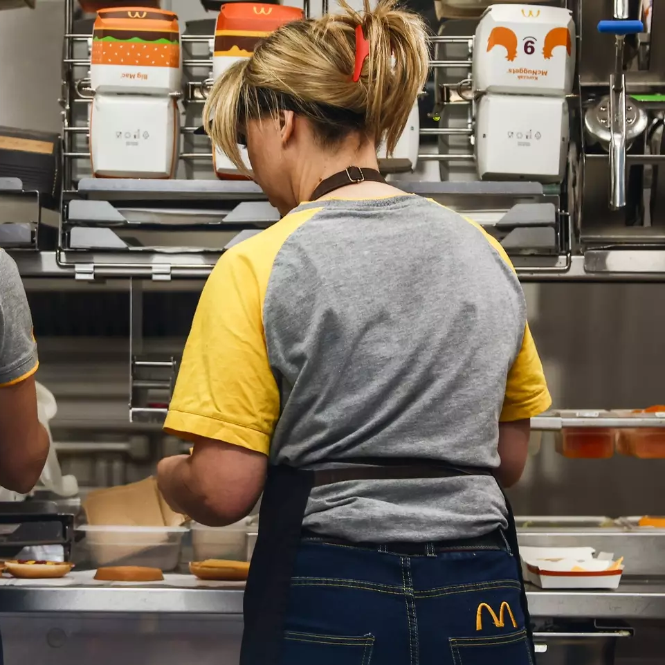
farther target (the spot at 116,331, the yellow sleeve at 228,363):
spot at 116,331
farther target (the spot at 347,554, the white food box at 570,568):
white food box at 570,568
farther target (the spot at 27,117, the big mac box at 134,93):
spot at 27,117
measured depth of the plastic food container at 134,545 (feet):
7.5
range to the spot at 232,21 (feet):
7.5
